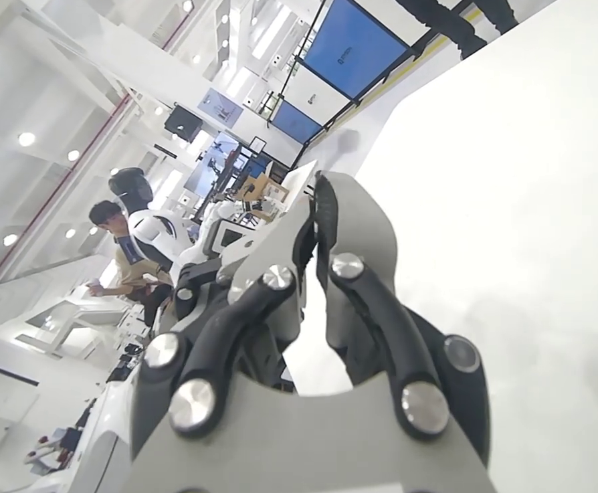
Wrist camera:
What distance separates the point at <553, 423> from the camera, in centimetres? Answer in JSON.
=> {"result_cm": 16.9}
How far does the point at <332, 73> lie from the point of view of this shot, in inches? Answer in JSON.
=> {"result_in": 138.5}
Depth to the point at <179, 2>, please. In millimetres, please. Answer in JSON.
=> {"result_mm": 4349}
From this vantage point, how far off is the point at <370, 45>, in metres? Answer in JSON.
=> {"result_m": 2.831}
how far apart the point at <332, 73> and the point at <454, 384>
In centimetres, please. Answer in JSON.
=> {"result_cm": 415.6}
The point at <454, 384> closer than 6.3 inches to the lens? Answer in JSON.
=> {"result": true}
